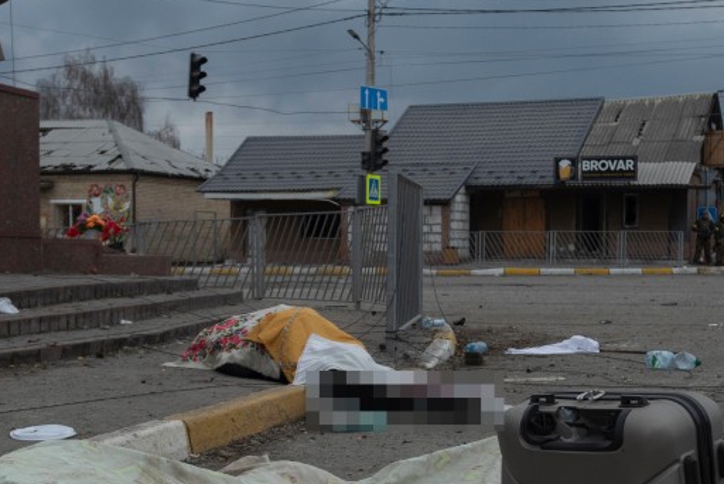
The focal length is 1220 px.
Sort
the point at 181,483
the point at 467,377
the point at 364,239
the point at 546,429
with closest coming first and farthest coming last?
the point at 546,429
the point at 181,483
the point at 467,377
the point at 364,239

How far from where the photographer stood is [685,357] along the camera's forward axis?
8827 millimetres

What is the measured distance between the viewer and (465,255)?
40.6 metres

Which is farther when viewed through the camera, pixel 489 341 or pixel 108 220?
pixel 108 220

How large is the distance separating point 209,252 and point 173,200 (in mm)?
28968

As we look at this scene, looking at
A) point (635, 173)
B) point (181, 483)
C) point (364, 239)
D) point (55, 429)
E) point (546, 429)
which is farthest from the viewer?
point (635, 173)

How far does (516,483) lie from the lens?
2633 mm

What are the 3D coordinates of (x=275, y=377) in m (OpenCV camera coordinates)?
(-0.57, 0.89, 8.14)

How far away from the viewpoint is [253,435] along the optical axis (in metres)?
6.55

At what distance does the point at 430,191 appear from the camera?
41.0 meters

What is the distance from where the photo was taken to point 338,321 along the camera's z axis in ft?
38.8

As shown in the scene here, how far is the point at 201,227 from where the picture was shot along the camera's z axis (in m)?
17.5

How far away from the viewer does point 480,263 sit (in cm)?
3823

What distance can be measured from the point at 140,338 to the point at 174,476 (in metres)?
6.24

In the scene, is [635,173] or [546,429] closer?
[546,429]

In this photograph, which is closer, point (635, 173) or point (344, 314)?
point (344, 314)

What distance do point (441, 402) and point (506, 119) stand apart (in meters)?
40.3

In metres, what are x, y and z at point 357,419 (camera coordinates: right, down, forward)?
(-0.02, 0.97, 6.71)

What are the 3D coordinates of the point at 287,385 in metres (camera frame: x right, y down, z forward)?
(-0.46, 0.90, 7.70)

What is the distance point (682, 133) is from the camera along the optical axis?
44135mm

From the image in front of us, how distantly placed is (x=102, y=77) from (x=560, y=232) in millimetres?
45988

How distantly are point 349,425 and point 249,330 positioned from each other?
1.87 m

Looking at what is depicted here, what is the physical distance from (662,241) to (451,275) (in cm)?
1155
